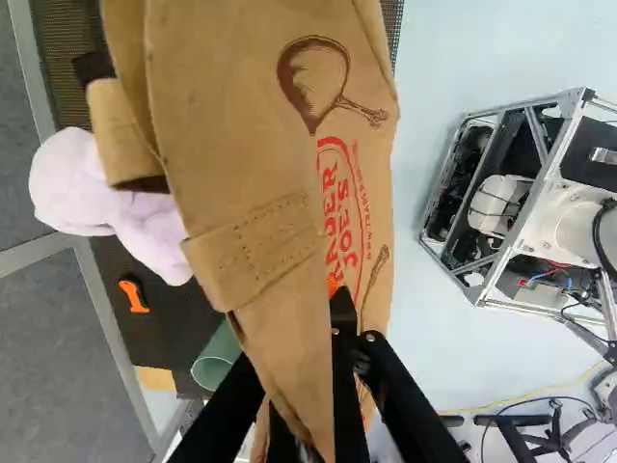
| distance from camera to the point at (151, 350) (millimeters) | 621 |
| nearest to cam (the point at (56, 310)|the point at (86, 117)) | point at (86, 117) |
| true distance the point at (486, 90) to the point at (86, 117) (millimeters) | 1279 |
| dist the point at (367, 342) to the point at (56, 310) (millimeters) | 703 |
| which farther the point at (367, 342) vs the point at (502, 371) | point at (502, 371) |
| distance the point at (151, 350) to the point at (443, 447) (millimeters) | 770 |
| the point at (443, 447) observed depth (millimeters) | 77 |
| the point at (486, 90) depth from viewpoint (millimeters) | 912 |
